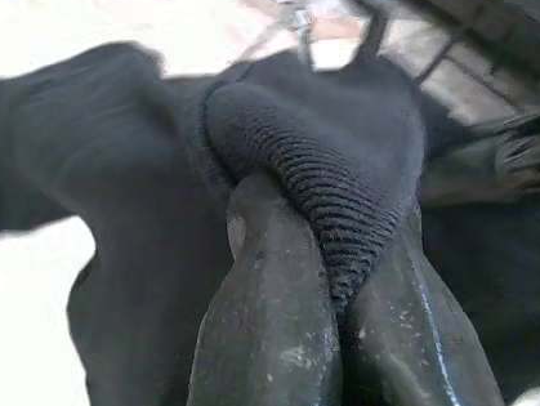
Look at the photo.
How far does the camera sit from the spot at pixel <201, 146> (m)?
0.099
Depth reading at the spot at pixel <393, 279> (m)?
0.062
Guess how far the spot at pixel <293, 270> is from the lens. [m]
0.062
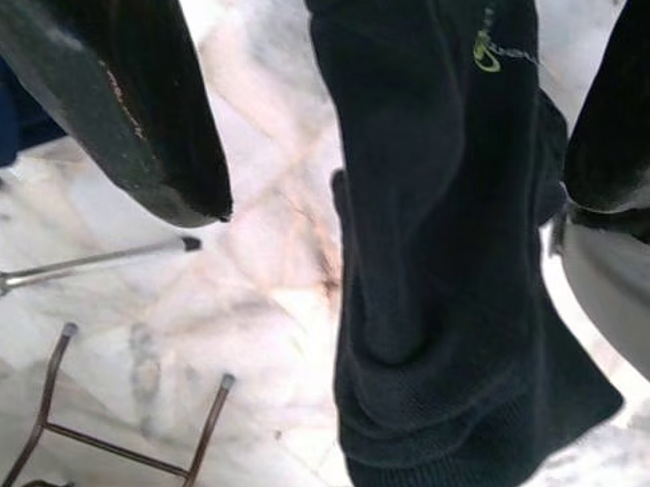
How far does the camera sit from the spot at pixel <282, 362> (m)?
1.170
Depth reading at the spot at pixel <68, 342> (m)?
1.231
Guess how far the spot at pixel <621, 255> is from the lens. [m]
0.378
